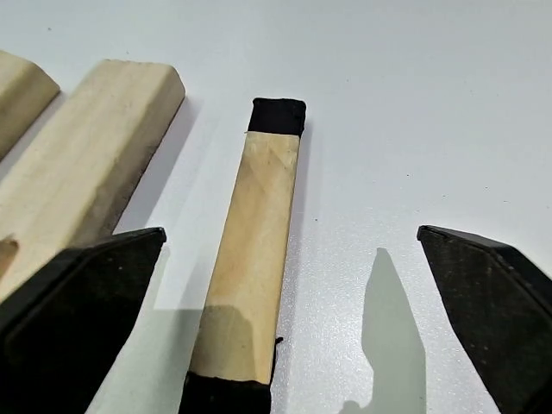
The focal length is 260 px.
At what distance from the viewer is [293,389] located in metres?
0.091

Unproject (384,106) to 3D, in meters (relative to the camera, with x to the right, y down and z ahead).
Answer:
(0.056, -0.064, 0.149)

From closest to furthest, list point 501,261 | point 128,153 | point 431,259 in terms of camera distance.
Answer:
point 501,261 < point 431,259 < point 128,153

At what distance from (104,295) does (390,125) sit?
0.482ft

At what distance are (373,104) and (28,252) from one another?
0.168 metres

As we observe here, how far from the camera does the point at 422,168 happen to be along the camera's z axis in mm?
133

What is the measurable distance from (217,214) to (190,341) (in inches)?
2.07

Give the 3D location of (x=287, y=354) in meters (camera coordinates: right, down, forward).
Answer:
(0.001, 0.049, 0.095)

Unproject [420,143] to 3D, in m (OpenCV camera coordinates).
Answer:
(0.071, -0.040, 0.139)

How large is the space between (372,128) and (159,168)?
112mm

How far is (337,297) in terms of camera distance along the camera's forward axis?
10.6 cm

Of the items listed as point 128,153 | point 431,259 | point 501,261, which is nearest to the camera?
point 501,261

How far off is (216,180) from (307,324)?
0.077 m

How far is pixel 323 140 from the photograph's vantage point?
139 millimetres

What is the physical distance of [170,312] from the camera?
0.101 metres

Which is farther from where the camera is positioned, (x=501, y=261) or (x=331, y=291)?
(x=331, y=291)

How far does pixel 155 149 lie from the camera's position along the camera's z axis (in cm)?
13.0

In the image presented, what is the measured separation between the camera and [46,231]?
0.092 m

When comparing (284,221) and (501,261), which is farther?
(284,221)

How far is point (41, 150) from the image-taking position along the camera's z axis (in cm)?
10.6

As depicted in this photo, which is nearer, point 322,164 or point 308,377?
point 308,377

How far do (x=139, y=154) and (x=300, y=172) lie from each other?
0.246ft

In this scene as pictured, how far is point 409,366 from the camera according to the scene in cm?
9.5
